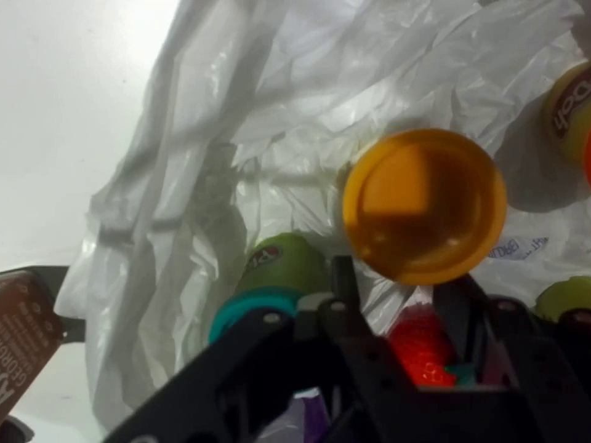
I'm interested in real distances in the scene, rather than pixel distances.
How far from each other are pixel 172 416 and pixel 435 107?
142 millimetres

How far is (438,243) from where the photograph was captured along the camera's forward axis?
0.15 meters

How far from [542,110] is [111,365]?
18.3cm

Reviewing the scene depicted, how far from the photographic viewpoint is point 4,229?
0.22 m

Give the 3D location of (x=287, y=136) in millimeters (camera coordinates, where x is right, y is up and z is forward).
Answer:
(-3, 34, 180)

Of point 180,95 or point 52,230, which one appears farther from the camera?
point 52,230

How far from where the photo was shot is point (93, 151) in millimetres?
200

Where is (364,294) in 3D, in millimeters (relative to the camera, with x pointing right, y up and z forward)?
(32, -34, 206)

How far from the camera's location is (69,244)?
222 mm

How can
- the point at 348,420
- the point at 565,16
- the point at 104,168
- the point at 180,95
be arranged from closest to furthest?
the point at 348,420 < the point at 180,95 < the point at 565,16 < the point at 104,168

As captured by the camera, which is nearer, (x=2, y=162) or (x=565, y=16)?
(x=565, y=16)

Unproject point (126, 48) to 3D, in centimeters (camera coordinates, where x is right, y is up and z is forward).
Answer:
(-6.6, 6.8, 18.0)

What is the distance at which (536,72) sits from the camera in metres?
0.17

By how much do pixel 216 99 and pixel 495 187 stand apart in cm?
8.9

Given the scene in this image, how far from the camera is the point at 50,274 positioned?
230 millimetres

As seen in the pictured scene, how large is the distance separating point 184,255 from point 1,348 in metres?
0.10

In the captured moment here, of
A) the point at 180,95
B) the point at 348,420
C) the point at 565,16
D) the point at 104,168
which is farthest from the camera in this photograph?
the point at 104,168

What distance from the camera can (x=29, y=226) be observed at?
21.9 cm

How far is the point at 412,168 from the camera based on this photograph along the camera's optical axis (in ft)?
0.47

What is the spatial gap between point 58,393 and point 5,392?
0.08 m

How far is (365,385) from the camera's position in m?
0.09

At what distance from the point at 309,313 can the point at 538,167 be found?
0.12m

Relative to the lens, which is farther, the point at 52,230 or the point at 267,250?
the point at 52,230
